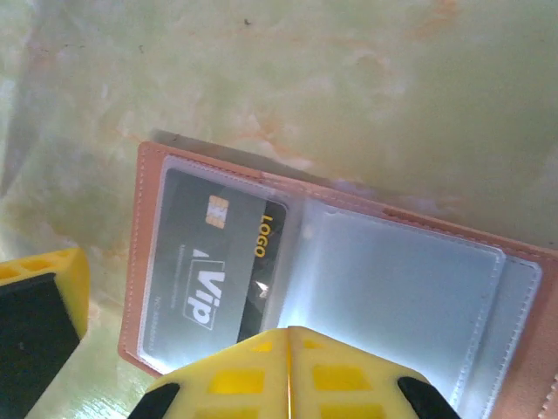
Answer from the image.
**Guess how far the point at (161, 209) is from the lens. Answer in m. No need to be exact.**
Around 0.14m.

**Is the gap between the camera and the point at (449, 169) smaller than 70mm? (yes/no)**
no

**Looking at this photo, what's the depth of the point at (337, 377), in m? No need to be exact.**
0.07m from the camera.

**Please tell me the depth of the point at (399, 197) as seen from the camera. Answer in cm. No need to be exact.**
Approximately 11cm.

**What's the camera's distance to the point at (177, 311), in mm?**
Roughly 142mm.

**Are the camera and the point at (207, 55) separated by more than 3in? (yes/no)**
yes

